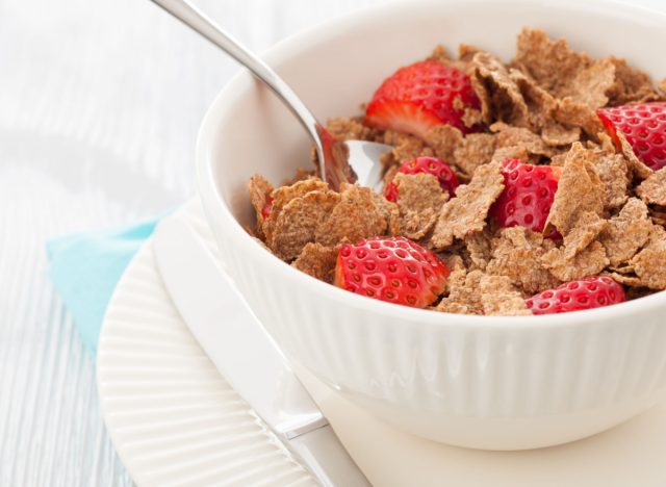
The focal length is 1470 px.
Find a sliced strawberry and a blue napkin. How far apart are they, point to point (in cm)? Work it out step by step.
Sliced strawberry: at (391, 271), depth ≈ 39.4 cm
Blue napkin: at (93, 273), depth ≈ 53.3 cm
Offset in the image plane ≈ 10.3 cm
Depth offset = 53.3 - 39.4 = 13.9 cm
Straight-line distance = √(offset in the image plane² + depth offset²) = √(10.3² + 13.9²) = 17.3 cm
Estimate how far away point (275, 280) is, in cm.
37.9
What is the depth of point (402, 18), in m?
0.477
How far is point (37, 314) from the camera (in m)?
0.550
